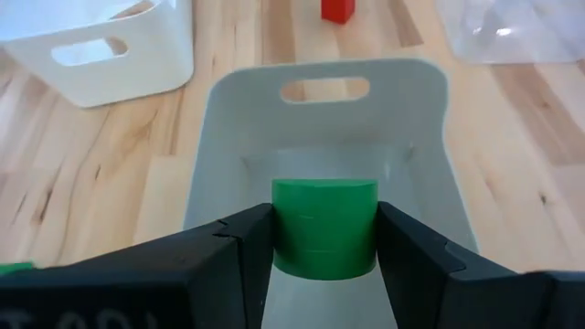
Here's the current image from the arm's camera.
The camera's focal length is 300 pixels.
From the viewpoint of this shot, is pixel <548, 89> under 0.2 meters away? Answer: No.
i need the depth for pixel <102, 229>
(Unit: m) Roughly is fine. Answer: 0.22
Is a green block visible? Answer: Yes.
